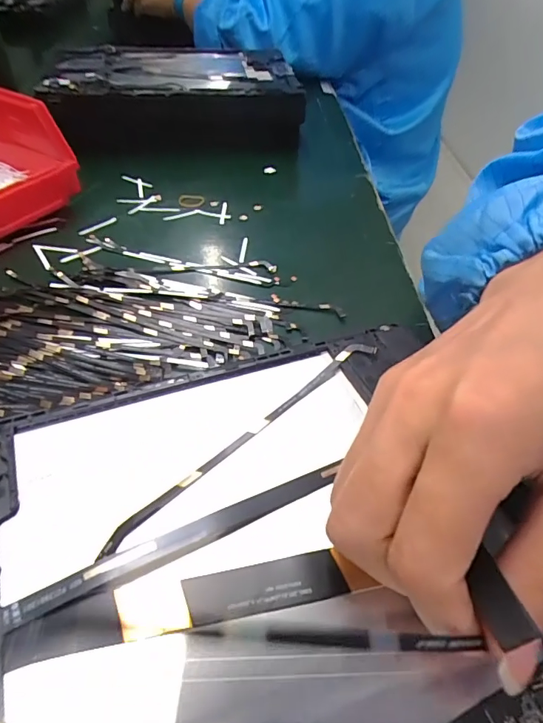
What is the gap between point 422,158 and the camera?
80.9 cm

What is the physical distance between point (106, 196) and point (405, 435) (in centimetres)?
34.5

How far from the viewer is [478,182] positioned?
291 mm

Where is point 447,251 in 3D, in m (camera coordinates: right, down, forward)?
(0.078, -0.049, 0.201)

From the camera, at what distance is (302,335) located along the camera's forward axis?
0.909 ft

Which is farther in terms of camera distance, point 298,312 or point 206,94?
point 206,94

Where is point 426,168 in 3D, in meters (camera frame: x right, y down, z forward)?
(0.284, -0.355, 0.829)

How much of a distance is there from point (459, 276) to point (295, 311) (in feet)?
0.40

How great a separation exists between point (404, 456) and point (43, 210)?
329 mm

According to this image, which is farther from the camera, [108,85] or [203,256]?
[108,85]

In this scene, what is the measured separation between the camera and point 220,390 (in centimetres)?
19.3

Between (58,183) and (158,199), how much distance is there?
7.8 centimetres

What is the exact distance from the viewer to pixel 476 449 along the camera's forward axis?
0.10m

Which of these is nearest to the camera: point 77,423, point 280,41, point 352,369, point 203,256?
point 77,423

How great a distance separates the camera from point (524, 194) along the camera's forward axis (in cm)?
18.7

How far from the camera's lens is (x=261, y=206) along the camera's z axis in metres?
0.38

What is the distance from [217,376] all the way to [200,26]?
0.65 metres

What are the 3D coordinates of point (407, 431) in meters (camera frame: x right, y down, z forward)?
(0.037, 0.019, 0.122)

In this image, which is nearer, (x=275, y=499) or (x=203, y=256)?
(x=275, y=499)

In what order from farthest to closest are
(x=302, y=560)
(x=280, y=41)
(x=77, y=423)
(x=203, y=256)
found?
(x=280, y=41) → (x=203, y=256) → (x=77, y=423) → (x=302, y=560)

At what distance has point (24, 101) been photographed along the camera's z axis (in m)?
0.33

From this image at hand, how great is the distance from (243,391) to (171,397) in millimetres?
31

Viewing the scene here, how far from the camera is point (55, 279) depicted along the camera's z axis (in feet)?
0.99
